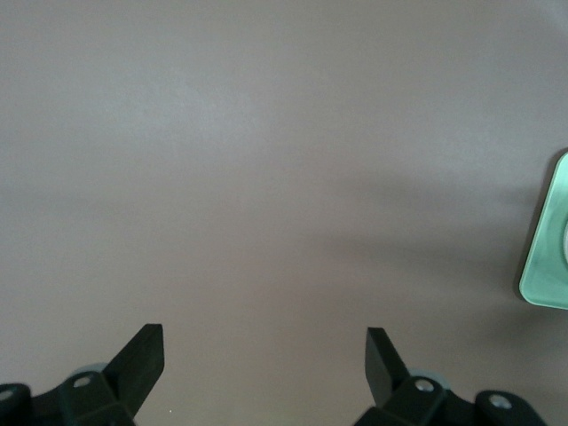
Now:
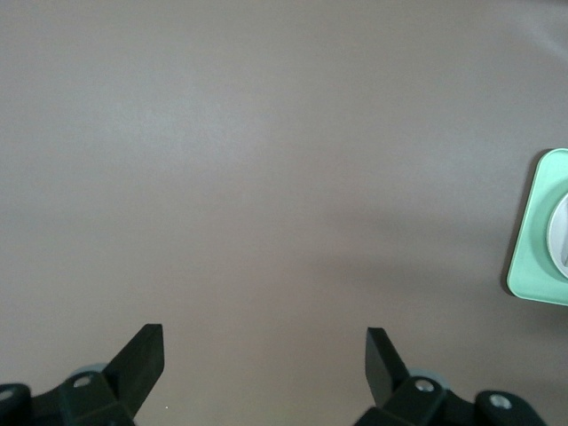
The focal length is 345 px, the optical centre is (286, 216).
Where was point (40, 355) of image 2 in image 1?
[41, 359]
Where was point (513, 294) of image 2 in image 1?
[525, 299]
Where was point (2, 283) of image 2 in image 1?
out of view
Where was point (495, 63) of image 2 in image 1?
[515, 53]
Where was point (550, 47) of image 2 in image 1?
out of view
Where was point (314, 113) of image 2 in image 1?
[316, 110]
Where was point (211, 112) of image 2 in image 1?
[206, 111]
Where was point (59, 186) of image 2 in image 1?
[51, 191]
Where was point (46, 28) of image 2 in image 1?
[28, 22]
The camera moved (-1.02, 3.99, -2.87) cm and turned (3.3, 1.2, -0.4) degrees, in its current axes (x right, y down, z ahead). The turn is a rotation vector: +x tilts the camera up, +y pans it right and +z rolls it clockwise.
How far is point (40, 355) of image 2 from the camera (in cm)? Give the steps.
Match in image 1: (41, 359)
Lens distortion: small
Corrected for the turn = (41, 359) rotated by (-3.3, -1.2, 0.4) degrees = (22, 384)
Disparity in y = 384 − 355 = 29 px
Pixels from centre = 384 − 216 = 168 px
Depth = (focal length × move down − pixels from centre × move ahead) ÷ disparity = (345 × 3.99 − 168 × (-2.87)) ÷ 29 = (1376.55 − (-482.16)) ÷ 29 = 1858.71 ÷ 29 = 64.1 cm
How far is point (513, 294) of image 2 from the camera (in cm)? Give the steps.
Match in image 1: (525, 299)
Lens distortion: small
Corrected for the turn = (525, 299) rotated by (-3.3, -1.2, 0.4) degrees = (517, 321)
Disparity in y = 321 − 294 = 27 px
Pixels from centre = 321 − 216 = 105 px
Depth = (focal length × move down − pixels from centre × move ahead) ÷ disparity = (345 × 3.99 − 105 × (-2.87)) ÷ 27 = (1376.55 − (-301.35)) ÷ 27 = 1677.9 ÷ 27 = 62.1 cm
